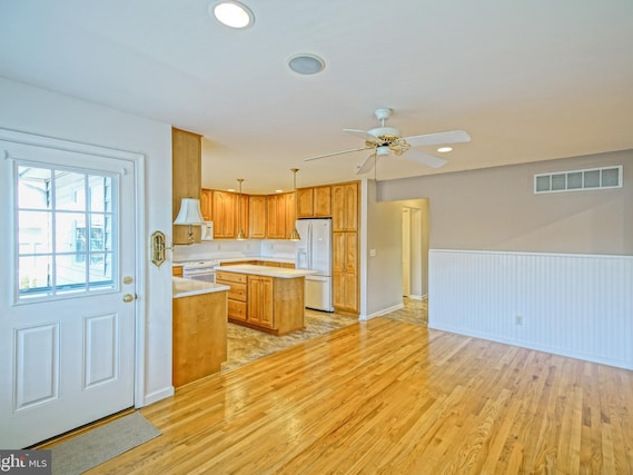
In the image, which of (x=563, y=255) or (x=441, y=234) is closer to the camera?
(x=563, y=255)

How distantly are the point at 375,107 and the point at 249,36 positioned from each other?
114cm

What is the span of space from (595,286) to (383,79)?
12.3 ft

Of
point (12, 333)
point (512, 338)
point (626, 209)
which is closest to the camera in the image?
point (12, 333)

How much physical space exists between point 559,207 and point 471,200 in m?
1.09

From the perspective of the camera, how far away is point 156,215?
2877 millimetres

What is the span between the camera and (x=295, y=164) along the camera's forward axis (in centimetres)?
437

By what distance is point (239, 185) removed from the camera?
6279 mm

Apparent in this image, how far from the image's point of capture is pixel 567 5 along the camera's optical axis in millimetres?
1325

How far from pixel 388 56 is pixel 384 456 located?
98.8 inches

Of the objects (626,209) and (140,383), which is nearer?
(140,383)

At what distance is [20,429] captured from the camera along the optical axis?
222 centimetres

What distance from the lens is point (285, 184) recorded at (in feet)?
20.2

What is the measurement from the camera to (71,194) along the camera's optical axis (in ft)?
8.07

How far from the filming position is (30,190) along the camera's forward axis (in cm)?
228

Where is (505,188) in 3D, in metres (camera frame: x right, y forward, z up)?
(2.69, 4.36, 0.69)

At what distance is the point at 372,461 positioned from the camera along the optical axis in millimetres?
2063

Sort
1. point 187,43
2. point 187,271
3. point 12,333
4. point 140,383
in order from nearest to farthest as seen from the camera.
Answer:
1. point 187,43
2. point 12,333
3. point 140,383
4. point 187,271

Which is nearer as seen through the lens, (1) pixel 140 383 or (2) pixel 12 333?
(2) pixel 12 333

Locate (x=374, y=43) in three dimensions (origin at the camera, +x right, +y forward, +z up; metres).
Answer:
(0.30, 1.63, 1.01)

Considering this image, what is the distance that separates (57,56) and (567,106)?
11.2 feet

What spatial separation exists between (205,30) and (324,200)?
15.3 feet

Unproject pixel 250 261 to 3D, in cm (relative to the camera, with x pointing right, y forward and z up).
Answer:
(-155, 764, -59)
